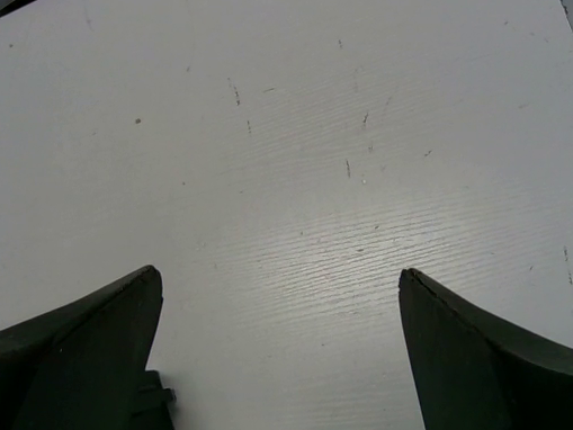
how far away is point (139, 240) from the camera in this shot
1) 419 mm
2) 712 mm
1

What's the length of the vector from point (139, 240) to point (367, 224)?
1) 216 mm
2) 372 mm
1

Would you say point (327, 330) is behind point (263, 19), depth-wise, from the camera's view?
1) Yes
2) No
2

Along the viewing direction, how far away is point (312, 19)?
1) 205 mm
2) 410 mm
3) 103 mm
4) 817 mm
2

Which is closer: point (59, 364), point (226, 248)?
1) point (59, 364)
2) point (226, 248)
1

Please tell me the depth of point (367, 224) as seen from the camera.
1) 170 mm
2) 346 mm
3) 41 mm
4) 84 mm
2

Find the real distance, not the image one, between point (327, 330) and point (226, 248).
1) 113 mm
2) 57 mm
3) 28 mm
1

